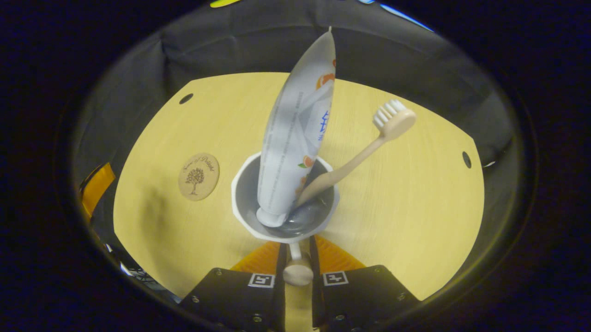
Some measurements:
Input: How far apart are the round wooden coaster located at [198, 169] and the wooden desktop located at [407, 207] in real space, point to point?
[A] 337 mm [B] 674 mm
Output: A
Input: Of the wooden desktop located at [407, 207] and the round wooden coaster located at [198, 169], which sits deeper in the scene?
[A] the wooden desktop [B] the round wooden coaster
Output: B
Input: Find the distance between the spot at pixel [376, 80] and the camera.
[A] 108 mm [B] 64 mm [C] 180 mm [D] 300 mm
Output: D
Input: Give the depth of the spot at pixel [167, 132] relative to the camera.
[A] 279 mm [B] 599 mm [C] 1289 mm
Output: A
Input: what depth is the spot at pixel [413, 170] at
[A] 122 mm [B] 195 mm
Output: B
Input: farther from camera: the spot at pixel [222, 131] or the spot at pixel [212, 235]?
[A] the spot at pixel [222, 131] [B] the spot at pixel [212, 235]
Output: A
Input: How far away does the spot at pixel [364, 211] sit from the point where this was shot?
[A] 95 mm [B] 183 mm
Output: B
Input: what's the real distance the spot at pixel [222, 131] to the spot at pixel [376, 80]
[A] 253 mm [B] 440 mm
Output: B
